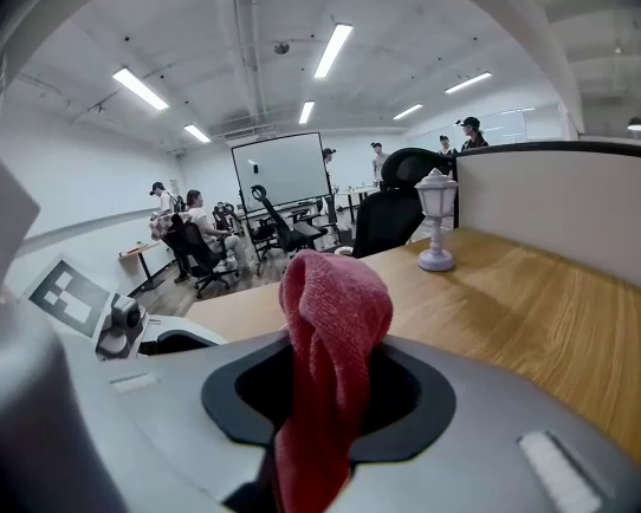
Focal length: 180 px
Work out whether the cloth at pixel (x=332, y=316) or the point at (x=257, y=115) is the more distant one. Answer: Farther: the point at (x=257, y=115)
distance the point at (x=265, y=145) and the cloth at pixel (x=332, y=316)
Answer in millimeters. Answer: The distance is about 2623 mm.
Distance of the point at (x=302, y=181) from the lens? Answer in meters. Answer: The point at (x=302, y=181) sits about 2.31 m away.
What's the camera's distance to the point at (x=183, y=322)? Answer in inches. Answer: Around 7 in.
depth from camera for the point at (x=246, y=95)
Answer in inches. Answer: 116 in.
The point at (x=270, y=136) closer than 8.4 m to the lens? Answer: Yes
